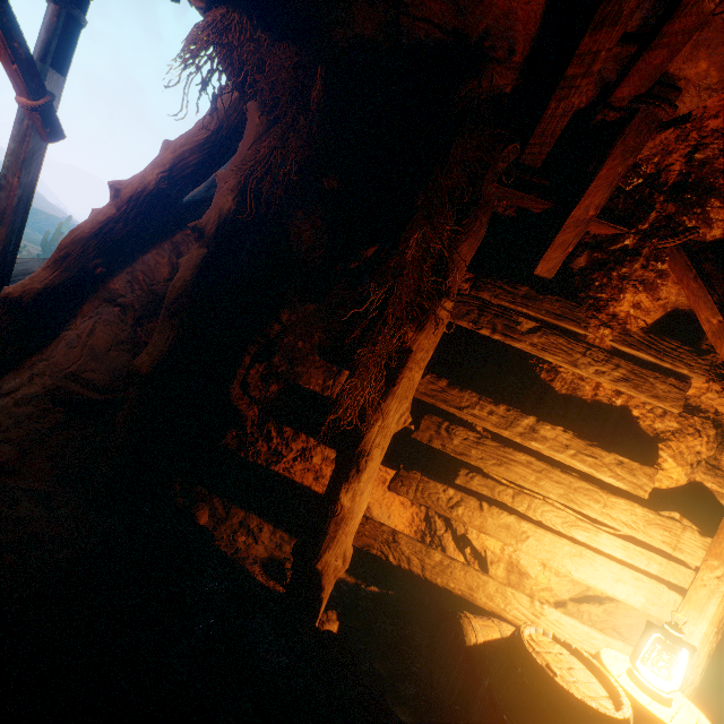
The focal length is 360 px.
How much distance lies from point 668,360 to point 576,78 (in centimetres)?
212

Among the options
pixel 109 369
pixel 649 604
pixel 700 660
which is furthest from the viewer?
pixel 109 369

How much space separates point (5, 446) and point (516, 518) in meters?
4.30

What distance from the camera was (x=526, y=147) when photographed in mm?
2600

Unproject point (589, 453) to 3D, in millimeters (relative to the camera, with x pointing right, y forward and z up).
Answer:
(1792, 2846, -716)

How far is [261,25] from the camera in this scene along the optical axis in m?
2.55

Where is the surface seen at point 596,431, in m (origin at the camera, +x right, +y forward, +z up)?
(1.97, 3.04, -0.58)

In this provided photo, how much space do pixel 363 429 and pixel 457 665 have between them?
6.06ft

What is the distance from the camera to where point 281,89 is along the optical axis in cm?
243

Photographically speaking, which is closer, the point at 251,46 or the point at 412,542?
the point at 251,46

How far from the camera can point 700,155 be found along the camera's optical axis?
220 centimetres

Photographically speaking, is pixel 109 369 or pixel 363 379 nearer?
pixel 363 379

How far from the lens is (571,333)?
9.68 feet

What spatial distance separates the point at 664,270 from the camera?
2.62 metres

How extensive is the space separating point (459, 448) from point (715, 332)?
192 cm

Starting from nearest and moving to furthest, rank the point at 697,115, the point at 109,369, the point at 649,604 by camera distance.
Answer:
the point at 697,115 → the point at 649,604 → the point at 109,369

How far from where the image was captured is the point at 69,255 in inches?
134

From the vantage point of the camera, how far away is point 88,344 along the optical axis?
353 cm

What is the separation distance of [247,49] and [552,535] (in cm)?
420

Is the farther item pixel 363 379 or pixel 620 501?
pixel 620 501

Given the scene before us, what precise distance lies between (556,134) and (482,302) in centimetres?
121

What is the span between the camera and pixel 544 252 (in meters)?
2.85

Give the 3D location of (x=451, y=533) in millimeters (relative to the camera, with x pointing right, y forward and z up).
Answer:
(857, 3449, -1633)
